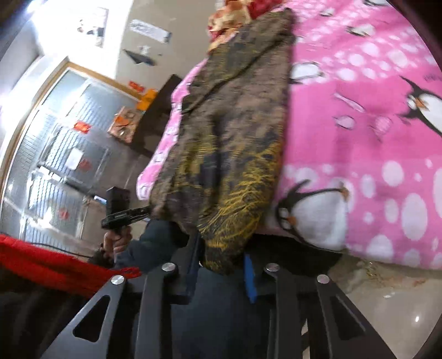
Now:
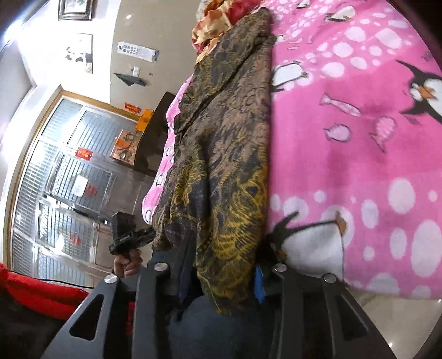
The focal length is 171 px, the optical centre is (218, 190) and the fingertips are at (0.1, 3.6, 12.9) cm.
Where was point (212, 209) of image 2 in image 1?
[222, 179]
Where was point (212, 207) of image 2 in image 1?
[222, 176]
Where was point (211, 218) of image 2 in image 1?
[220, 186]
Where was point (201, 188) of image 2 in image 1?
[212, 160]
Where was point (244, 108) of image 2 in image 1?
[262, 94]
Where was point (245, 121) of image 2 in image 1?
[262, 105]
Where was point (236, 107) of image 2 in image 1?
[252, 93]
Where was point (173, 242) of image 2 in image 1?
[175, 211]
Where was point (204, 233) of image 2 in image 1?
[212, 199]
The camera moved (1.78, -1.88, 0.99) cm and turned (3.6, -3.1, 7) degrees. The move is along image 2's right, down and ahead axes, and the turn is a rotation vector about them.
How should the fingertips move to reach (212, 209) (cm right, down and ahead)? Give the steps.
Same point in image 1: (222, 179)
Lens distortion: small
Corrected for the turn = (222, 179) rotated by (-3.6, 3.1, -7) degrees = (231, 189)
Disparity in y = 189 - 209 = -20 px
Pixels from centre = 189 - 190 = -1 px
Depth = (focal length · move down - pixels from centre · move ahead) / disparity = (171 · (-1.88) - (-1) · 0.99) / (-20) = (-321.48 - (-0.99)) / (-20) = -320.49 / (-20) = 16.0 cm
Right of the camera = (x - centre x) · depth / focal length = (212 - 218) · 16.0 / 171 = -0.6 cm
Down from the camera = (y - centre y) · depth / focal length = (209 - 190) · 16.0 / 171 = 1.8 cm
Offset = (right, down, depth) - fingertips = (-0.6, 1.8, 16.0) - (0.1, 3.6, 12.9) = (-0.7, -1.8, 3.1) cm
If I closed now, would that point be between the fingertips? no
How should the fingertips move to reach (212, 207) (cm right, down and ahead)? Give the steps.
Same point in image 1: (222, 176)
Lens distortion: small
Corrected for the turn = (222, 176) rotated by (-3.6, 3.1, -7) degrees = (230, 186)
Disparity in y = 186 - 207 = -21 px
Pixels from centre = 186 - 190 = -4 px
Depth = (focal length · move down - pixels from centre · move ahead) / disparity = (171 · (-1.88) - (-4) · 0.99) / (-21) = (-321.48 - (-3.96)) / (-21) = -317.52 / (-21) = 15.1 cm
Right of the camera = (x - centre x) · depth / focal length = (212 - 218) · 15.1 / 171 = -0.5 cm
Down from the camera = (y - centre y) · depth / focal length = (207 - 190) · 15.1 / 171 = 1.5 cm
Offset = (right, down, depth) - fingertips = (-0.5, 1.5, 15.1) - (0.1, 3.6, 12.9) = (-0.6, -2.1, 2.2) cm
If I closed now, would that point be between the fingertips? no
